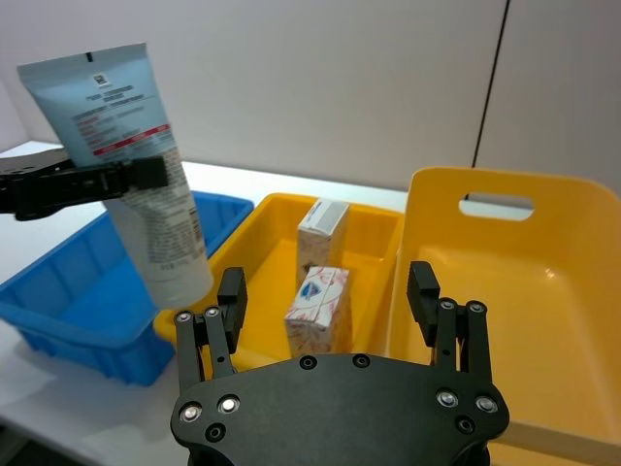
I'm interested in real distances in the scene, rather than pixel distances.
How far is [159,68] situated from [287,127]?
23.9 centimetres

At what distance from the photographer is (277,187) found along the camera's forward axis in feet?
2.147

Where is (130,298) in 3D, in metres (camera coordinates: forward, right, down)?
(0.456, -0.219, 0.081)

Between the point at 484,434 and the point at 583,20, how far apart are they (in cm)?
47.7

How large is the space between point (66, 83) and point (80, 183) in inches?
2.16

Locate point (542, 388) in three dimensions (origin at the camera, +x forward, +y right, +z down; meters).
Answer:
(0.339, 0.207, 0.142)

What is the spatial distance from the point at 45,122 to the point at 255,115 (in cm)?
53.1

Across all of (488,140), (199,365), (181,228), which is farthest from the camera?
(488,140)

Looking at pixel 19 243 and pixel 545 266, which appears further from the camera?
pixel 19 243

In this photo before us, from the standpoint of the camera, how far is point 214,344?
143 mm

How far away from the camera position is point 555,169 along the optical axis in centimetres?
51.4

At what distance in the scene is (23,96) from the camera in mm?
797

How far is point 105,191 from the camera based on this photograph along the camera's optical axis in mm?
205

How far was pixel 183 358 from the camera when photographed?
0.140m

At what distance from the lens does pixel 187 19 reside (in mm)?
562

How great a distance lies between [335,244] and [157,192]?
0.201m

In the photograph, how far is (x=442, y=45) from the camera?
18.20 inches

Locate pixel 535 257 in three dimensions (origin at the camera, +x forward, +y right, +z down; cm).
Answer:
(46.3, 27.3, 3.2)

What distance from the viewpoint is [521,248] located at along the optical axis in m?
0.464

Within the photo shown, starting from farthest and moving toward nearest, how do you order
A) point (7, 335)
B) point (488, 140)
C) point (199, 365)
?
point (488, 140) > point (7, 335) > point (199, 365)

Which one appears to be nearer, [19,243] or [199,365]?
[199,365]

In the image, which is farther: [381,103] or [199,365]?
[381,103]

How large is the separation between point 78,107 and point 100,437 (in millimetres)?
277
